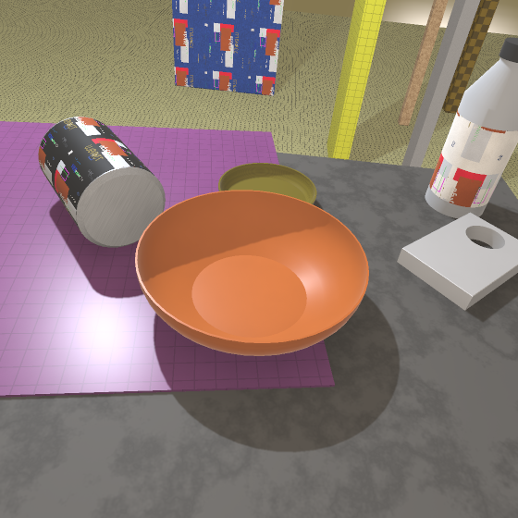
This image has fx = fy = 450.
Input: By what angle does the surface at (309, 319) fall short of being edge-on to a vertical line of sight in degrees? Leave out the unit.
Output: 63
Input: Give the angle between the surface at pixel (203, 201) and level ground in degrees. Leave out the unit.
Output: 82
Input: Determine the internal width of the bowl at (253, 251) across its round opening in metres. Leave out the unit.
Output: 0.163
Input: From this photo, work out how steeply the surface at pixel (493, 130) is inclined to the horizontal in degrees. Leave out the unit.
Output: 89
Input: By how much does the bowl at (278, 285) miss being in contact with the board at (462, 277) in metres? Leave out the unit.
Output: 0.065
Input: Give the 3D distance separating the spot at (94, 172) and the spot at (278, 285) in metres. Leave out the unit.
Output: 0.165
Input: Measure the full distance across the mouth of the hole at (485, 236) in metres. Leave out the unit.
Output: 0.035
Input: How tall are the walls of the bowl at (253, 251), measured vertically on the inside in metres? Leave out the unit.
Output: 0.041
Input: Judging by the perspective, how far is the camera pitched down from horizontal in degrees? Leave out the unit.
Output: 40
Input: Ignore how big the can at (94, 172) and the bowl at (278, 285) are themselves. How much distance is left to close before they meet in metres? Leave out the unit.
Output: 0.019
